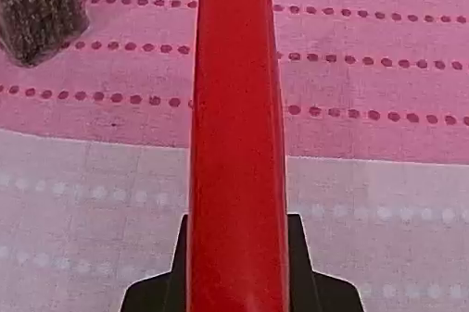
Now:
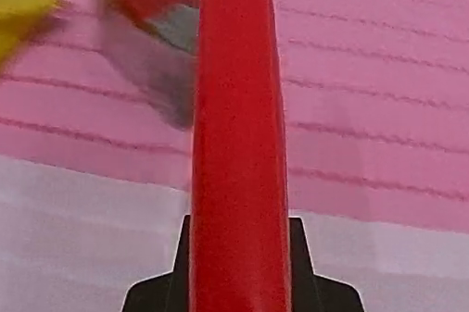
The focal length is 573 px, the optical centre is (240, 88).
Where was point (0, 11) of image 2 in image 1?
out of view
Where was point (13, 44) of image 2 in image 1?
out of view
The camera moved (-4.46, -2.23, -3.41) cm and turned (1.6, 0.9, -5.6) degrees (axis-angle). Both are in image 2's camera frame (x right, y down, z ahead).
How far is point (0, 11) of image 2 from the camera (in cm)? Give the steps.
Match in image 1: out of view, so can't triangulate
Estimated depth ≈ 20.6 cm
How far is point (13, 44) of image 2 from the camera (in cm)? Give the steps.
Match in image 1: out of view, so can't triangulate
Estimated depth ≈ 21.4 cm
